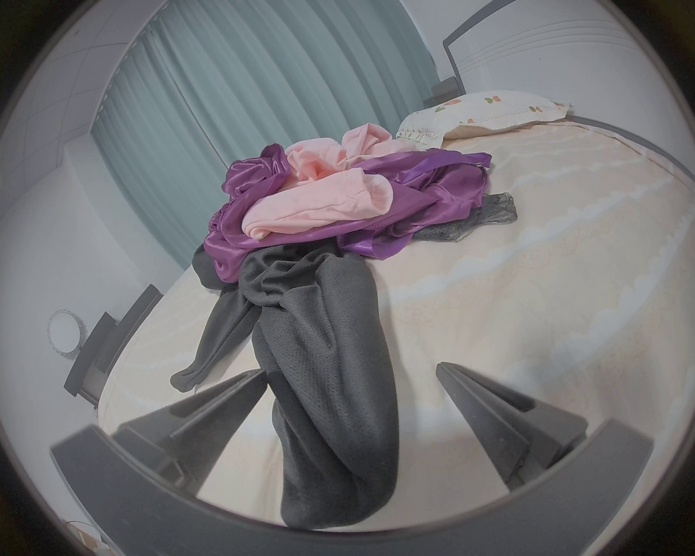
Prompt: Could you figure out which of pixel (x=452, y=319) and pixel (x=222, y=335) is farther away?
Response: Pixel (x=222, y=335), I'd say.

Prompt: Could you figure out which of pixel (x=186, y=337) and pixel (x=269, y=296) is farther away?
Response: Pixel (x=186, y=337), I'd say.

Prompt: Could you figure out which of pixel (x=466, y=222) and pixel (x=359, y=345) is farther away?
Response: Pixel (x=466, y=222), I'd say.

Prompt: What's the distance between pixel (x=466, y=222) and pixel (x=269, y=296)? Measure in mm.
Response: Somewhere around 168 millimetres.

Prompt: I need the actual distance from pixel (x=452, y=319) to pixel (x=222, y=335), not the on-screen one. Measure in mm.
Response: It's about 196 millimetres.

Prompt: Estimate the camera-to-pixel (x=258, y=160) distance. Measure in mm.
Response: Looks like 178 millimetres.

